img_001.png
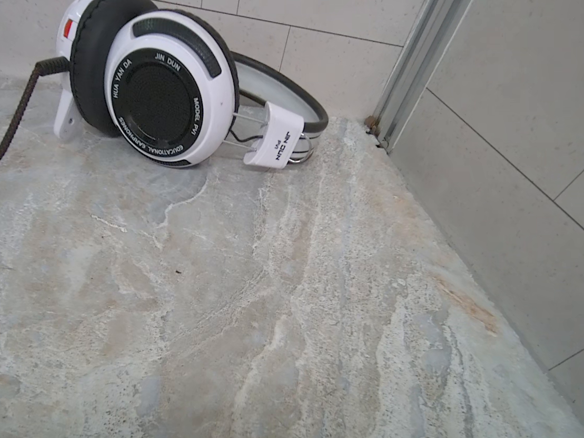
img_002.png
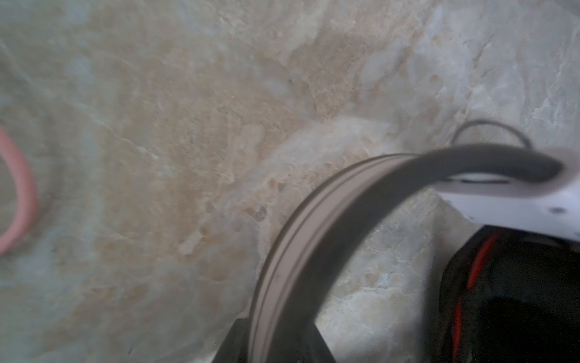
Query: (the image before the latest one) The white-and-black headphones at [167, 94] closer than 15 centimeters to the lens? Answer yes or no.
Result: no
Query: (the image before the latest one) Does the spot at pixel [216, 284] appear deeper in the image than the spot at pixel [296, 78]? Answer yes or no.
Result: no
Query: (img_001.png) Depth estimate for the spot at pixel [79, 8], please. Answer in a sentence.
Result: It's roughly 24.3 centimeters from the lens.
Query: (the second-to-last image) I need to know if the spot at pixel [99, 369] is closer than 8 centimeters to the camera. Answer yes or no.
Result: no
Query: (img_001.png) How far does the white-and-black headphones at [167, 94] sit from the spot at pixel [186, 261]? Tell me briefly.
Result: Looks like 10.9 centimeters.
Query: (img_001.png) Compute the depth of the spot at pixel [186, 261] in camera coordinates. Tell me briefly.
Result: About 22.5 centimeters.
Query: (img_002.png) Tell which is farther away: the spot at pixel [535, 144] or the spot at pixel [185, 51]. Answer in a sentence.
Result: The spot at pixel [535, 144] is more distant.
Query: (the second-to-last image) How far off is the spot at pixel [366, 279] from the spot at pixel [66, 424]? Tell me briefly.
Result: Close to 20.5 centimeters.
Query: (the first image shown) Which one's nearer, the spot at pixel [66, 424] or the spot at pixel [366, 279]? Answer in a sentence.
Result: It looks like the spot at pixel [66, 424] is nearer.
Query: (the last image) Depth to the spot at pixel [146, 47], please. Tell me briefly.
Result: About 8.4 centimeters.
